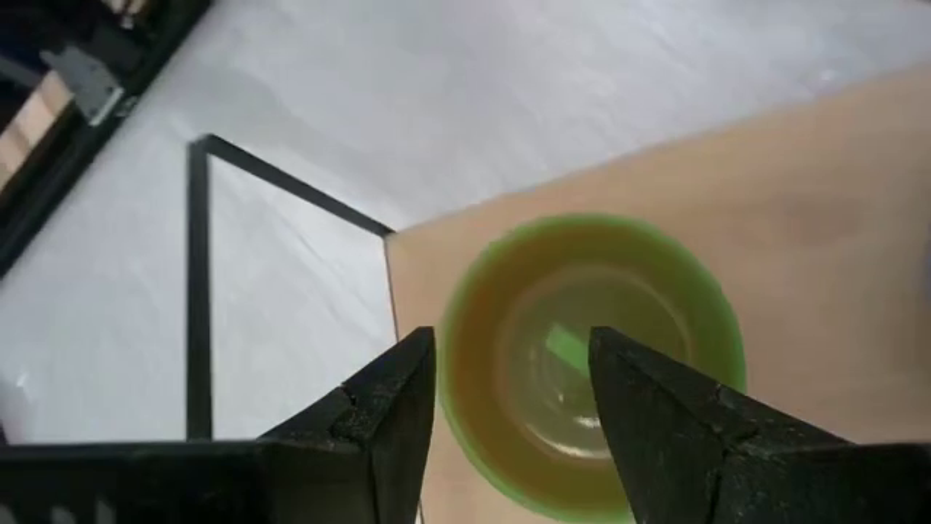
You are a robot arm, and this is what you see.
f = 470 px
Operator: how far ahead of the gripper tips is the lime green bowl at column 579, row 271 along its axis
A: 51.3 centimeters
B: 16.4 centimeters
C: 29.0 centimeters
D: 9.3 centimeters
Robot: D
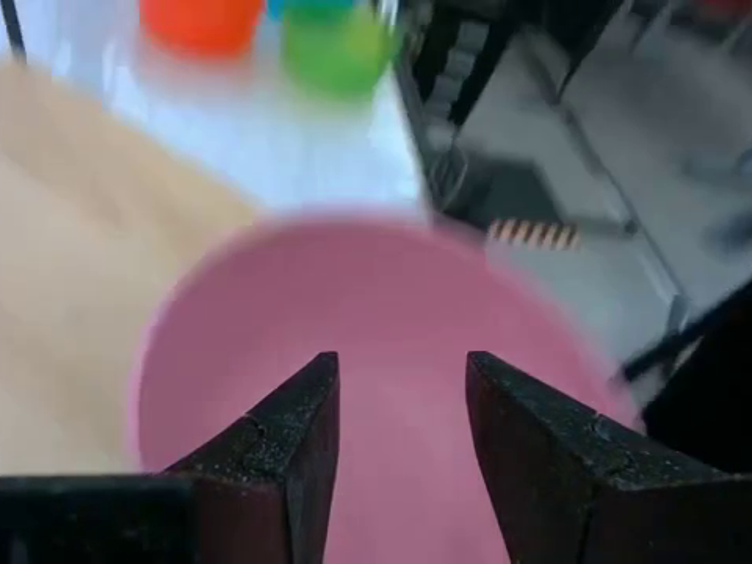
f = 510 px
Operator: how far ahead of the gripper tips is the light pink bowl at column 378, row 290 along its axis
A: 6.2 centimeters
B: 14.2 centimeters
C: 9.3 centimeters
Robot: C
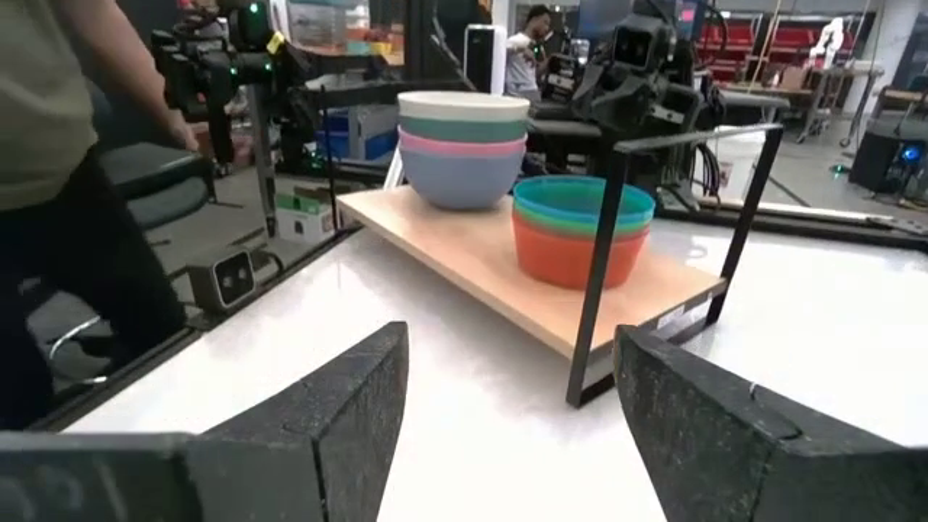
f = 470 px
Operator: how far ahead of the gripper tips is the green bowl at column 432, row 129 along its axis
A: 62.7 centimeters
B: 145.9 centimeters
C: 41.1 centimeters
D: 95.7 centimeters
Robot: C
